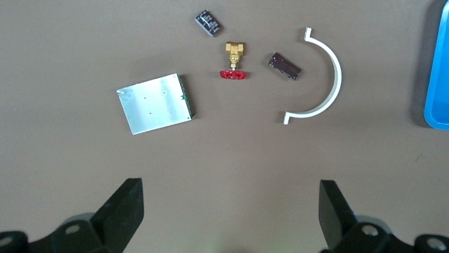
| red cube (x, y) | not found |
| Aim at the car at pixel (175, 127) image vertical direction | can't see any car |
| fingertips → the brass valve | 43.9cm |
